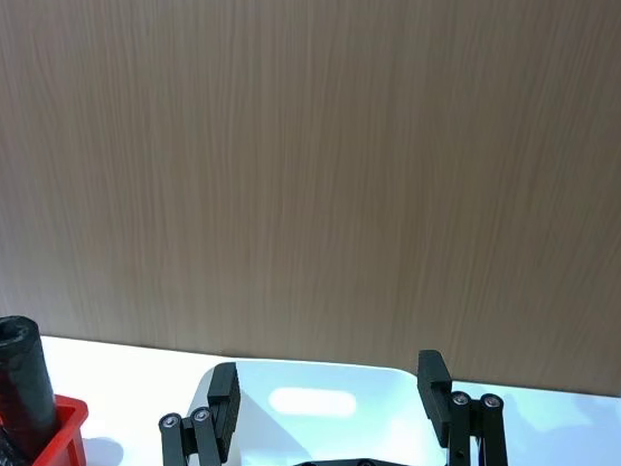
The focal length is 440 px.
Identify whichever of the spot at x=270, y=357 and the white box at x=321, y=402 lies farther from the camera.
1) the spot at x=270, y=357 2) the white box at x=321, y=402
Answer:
1) the spot at x=270, y=357
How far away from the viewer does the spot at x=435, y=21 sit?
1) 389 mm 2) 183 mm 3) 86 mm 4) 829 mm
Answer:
1) 389 mm
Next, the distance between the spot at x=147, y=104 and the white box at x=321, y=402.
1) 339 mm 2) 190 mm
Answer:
1) 339 mm
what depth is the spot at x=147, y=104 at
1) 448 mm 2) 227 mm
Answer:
1) 448 mm
